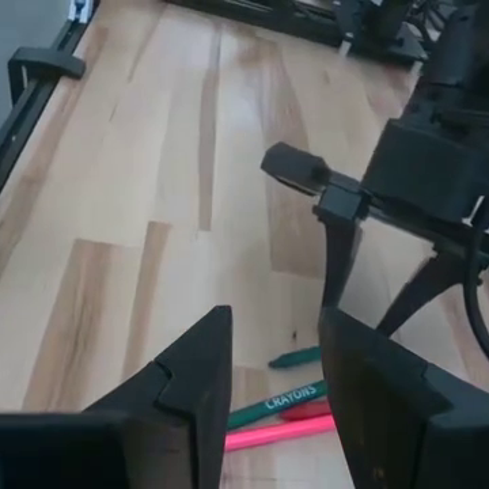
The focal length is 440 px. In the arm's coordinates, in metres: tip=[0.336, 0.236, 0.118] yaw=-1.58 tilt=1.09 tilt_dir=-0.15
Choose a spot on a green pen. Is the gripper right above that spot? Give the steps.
Green pen: pixel (243, 416)
Spot straight below the gripper: (183, 467)
Offset right in the image ≈ 0.029 m
Offset up in the image ≈ 0.026 m
Image right, in the arm's axes = (cos(yaw), sin(yaw)) = (cos(-1.58), sin(-1.58)) = (-0.009, -1.000)
Image up, in the arm's axes = (-sin(yaw), cos(yaw)) = (1.000, -0.009)
Move = offset right * image right + offset up * image up = 0.029 * (-0.009, -1.000) + 0.026 * (1.000, -0.009) = (0.026, -0.029) m
Goal = tip + move = (0.336, 0.236) + (0.026, -0.029) = (0.362, 0.207) m
Length of the move = sqrt(0.026^2 + (-0.029)^2) = 0.039 m
Lined up (within 0.02 m)? 0.039 >= 0.02, so no
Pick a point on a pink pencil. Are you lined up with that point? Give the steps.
Pink pencil: pixel (265, 435)
Spot straight below the gripper: (183, 467)
Offset right in the image ≈ 0.040 m
Offset up in the image ≈ 0.017 m
Image right, in the arm's axes = (cos(yaw), sin(yaw)) = (cos(-1.58), sin(-1.58)) = (-0.009, -1.000)
Image up, in the arm's axes = (-sin(yaw), cos(yaw)) = (1.000, -0.009)
Move = offset right * image right + offset up * image up = 0.040 * (-0.009, -1.000) + 0.017 * (1.000, -0.009) = (0.017, -0.040) m
Goal = tip + move = (0.336, 0.236) + (0.017, -0.040) = (0.353, 0.196) m
Length of the move = sqrt(0.017^2 + (-0.040)^2) = 0.043 m
Lined up (within 0.02 m)? 0.043 >= 0.02, so no
